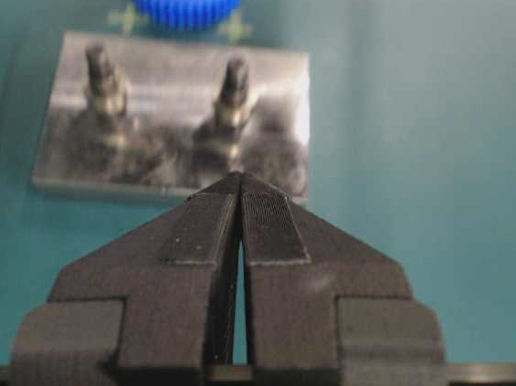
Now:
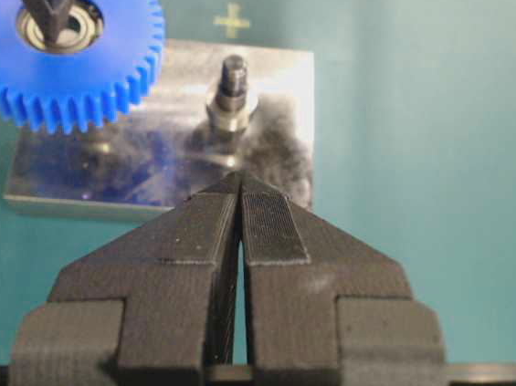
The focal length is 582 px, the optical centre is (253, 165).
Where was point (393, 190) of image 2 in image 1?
[379, 179]
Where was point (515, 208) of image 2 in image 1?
[489, 196]
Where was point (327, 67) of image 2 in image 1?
[321, 67]
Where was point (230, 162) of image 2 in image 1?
[233, 153]
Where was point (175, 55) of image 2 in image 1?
[184, 56]
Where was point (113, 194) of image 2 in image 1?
[130, 179]
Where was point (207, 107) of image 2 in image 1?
[213, 102]
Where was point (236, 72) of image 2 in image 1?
[238, 72]
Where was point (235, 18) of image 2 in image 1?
[238, 24]
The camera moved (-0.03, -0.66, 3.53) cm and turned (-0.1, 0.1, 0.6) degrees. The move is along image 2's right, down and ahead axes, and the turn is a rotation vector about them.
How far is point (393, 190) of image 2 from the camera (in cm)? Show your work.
Same point in image 1: (379, 179)
Lens distortion: small
Without the rotation = (379, 179) rotated by (0.1, -0.1, -0.6) degrees = (378, 177)
Disparity in x = 378 − 393 = -15 px
Pixels from centre = 378 − 253 = 125 px
Depth = (focal length × move right − pixels from centre × move ahead) / disparity = (582 × (-0.03) − 125 × 3.53) / (-15) = (-17.46 − 441.25) / (-15) = -458.71 / (-15) = 30.6 cm
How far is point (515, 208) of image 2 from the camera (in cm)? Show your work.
Same point in image 1: (489, 196)
Lens distortion: small
Without the rotation = (489, 196) rotated by (0.1, -0.1, -0.6) degrees = (488, 192)
Disparity in x = 488 − 515 = -27 px
Pixels from centre = 488 − 253 = 235 px
Depth = (focal length × move right − pixels from centre × move ahead) / disparity = (582 × (-0.03) − 235 × 3.53) / (-27) = (-17.46 − 829.55) / (-27) = -847.01 / (-27) = 31.4 cm
